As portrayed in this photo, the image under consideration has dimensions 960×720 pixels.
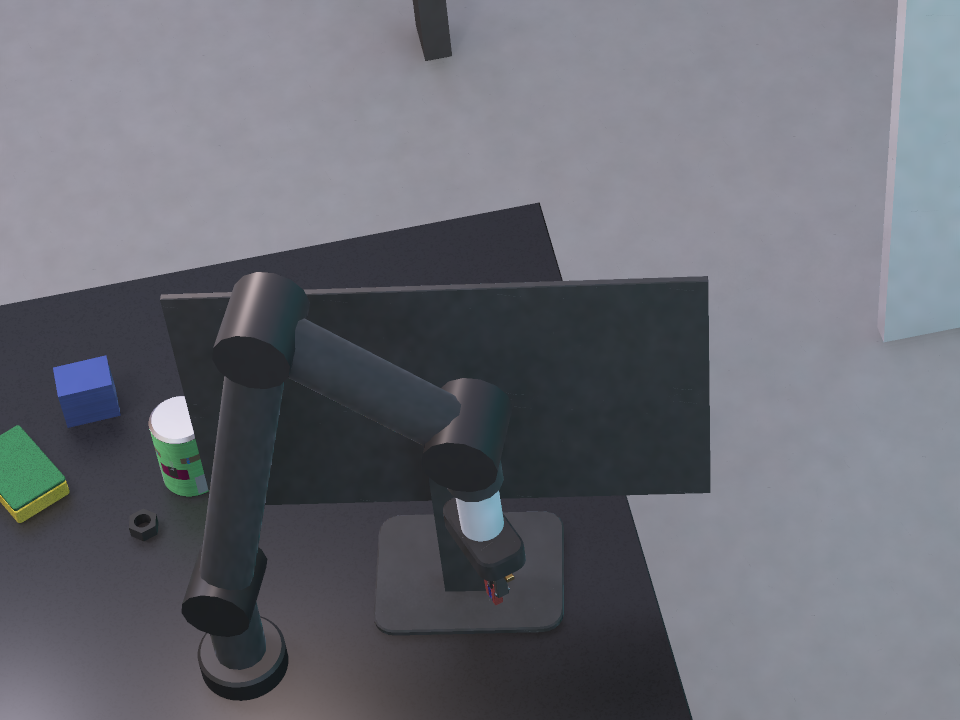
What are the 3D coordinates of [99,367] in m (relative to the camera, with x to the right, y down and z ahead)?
(-0.473, 0.009, 3.112)

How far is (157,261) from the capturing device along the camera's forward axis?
423.7cm

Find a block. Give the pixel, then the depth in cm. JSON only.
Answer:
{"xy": [86, 391], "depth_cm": 309.0}

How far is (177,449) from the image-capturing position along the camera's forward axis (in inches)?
116.89

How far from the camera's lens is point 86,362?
311.9cm

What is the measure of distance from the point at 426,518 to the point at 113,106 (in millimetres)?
1756

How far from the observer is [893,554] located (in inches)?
146.47

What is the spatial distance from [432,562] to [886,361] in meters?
1.269

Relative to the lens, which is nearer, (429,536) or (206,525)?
(206,525)

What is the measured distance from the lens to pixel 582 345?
8.584ft

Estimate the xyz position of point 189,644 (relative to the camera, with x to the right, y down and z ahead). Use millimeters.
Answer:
(-336, 329, 2898)

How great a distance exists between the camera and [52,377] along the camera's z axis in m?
3.188

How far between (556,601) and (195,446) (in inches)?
18.46

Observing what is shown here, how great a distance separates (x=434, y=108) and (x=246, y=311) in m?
2.100

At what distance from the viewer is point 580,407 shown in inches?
105.99

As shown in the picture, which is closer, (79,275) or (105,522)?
(105,522)

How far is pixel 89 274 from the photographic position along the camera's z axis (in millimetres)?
4229

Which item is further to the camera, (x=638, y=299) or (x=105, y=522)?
(x=105, y=522)

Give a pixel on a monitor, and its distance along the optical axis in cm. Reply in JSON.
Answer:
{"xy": [569, 430], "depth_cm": 272.2}
